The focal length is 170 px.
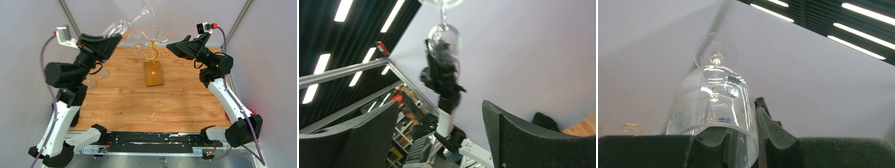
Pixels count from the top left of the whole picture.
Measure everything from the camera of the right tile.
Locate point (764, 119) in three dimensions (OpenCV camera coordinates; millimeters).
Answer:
(12, 23, 106)

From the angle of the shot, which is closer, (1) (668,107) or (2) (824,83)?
(2) (824,83)

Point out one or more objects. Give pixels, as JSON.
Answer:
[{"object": "bowl", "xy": [712, 102]}]

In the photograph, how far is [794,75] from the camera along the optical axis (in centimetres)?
82.9

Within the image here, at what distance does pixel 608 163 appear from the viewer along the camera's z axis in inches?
1.18

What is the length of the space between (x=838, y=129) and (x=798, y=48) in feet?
1.400

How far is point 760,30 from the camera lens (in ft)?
2.960

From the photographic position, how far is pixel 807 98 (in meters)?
0.803

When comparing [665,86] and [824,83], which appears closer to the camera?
[824,83]

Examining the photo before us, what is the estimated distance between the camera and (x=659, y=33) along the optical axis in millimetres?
680

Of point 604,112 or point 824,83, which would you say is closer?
point 604,112

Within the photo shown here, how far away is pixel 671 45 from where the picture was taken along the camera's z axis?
29.83 inches

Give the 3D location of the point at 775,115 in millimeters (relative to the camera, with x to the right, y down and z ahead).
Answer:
(151, 160, 847)

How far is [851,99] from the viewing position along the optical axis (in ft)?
2.423

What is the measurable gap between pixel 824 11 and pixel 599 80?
1048 mm

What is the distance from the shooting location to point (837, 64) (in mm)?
766

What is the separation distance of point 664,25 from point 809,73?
0.680m

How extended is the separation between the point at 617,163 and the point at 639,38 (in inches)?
28.52
